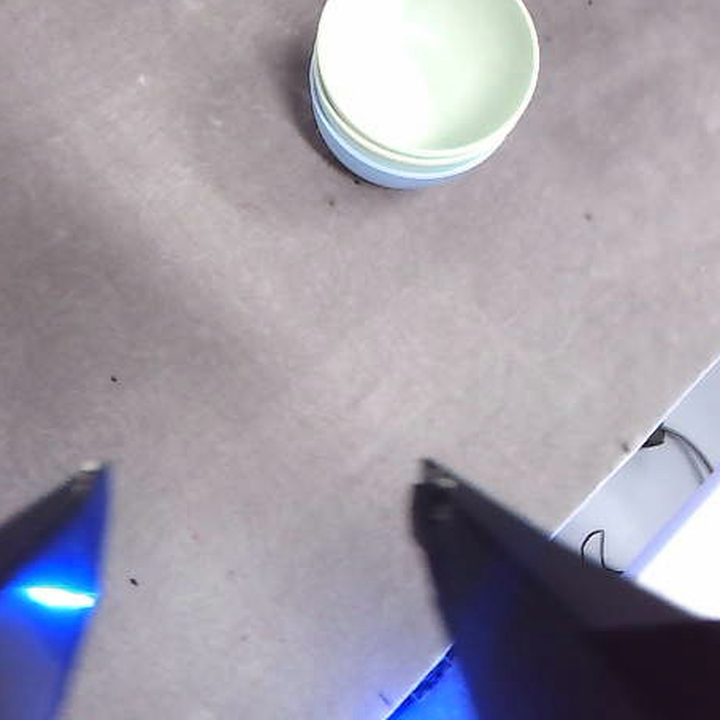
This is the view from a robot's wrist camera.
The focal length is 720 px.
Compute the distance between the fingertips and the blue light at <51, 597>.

50 mm from the fingertips.

